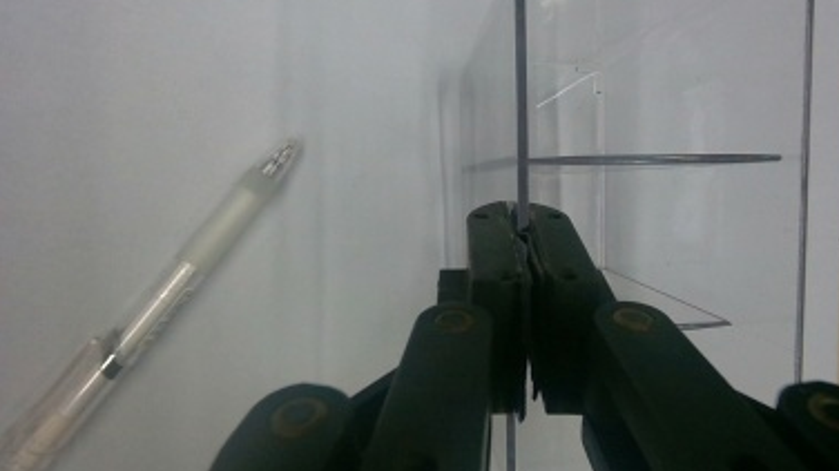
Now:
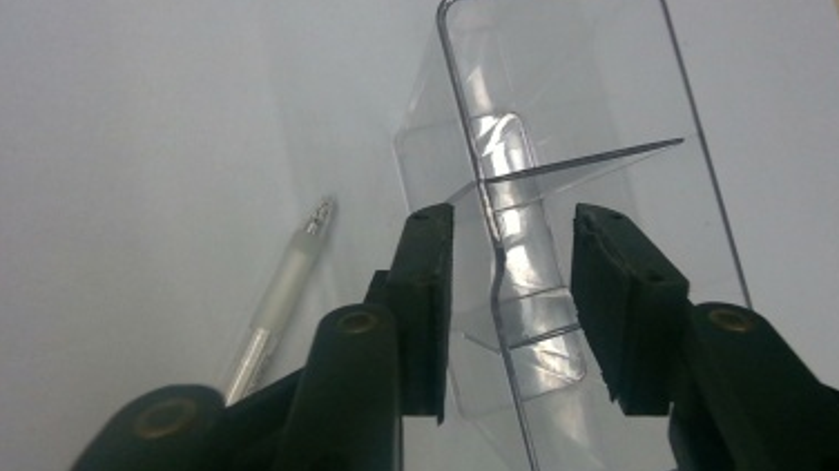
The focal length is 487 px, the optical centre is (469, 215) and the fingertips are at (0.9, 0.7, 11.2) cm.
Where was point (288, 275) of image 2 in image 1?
[231, 213]
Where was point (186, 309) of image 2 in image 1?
[108, 221]
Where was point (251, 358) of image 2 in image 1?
[168, 291]
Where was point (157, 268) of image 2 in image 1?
[84, 169]
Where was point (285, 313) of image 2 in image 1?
[219, 251]
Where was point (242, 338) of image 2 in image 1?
[163, 267]
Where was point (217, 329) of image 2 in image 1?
[137, 249]
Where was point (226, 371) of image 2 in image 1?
[136, 299]
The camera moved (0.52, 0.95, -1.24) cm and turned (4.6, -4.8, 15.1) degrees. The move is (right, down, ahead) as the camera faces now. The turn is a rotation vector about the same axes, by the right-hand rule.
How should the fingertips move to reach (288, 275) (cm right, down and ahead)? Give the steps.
In image 1: (231, 213)
Lens distortion: small
Corrected for the turn = (231, 213) rotated by (-4.6, 4.8, -15.1) degrees = (290, 306)
Disparity in y = 306 - 275 = 31 px
Pixels from centre = 306 - 215 = 91 px
Depth = (focal length × move down - pixels from centre × move ahead) / disparity = (487 × 0.95 - 91 × (-1.24)) / 31 = (462.65 - (-112.84)) / 31 = 575.49 / 31 = 18.6 cm
Right of the camera = (x - centre x) × depth / focal length = (288 - 469) × 18.6 / 487 = -6.9 cm
Down from the camera = (y - centre y) × depth / focal length = (275 - 215) × 18.6 / 487 = 2.3 cm
From the fingertips = (right, down, depth) - fingertips = (-6.9, 2.3, 18.6) - (0.9, 0.7, 11.2) = (-7.8, 1.6, 7.4) cm
Between the fingers? no
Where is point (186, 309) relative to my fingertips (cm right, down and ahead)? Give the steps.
In image 1: (108, 221)
Lens distortion: small
Corrected for the turn = (108, 221) rotated by (-4.6, 4.8, -15.1) degrees = (182, 343)
Disparity in y = 343 - 309 = 34 px
Pixels from centre = 343 - 215 = 128 px
Depth = (focal length × move down - pixels from centre × move ahead) / disparity = (487 × 0.95 - 128 × (-1.24)) / 34 = (462.65 - (-158.72)) / 34 = 621.37 / 34 = 18.3 cm
Right of the camera ≈ -10.8 cm
Down from the camera ≈ 3.6 cm
From the fingertips = (right, down, depth) - fingertips = (-10.8, 3.6, 18.3) - (0.9, 0.7, 11.2) = (-11.7, 2.9, 7.1) cm
Between the fingers? no
